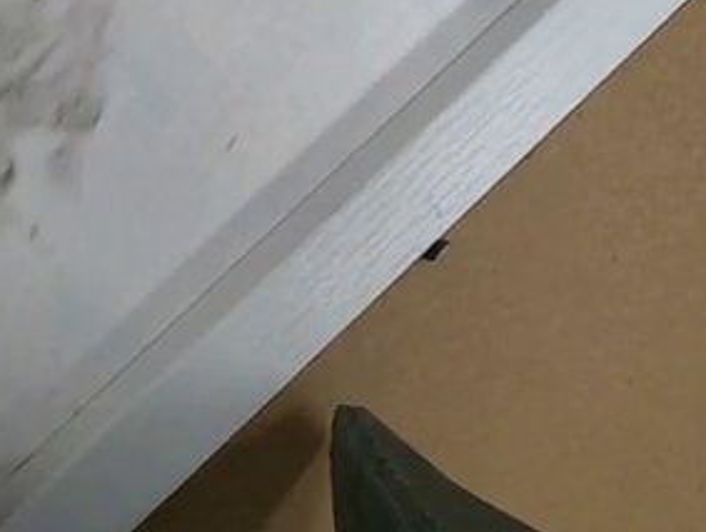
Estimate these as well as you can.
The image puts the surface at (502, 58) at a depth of 16.9 centimeters.
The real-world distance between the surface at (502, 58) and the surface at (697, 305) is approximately 5.9 centimeters.
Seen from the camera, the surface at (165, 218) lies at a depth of 15.4 centimeters.
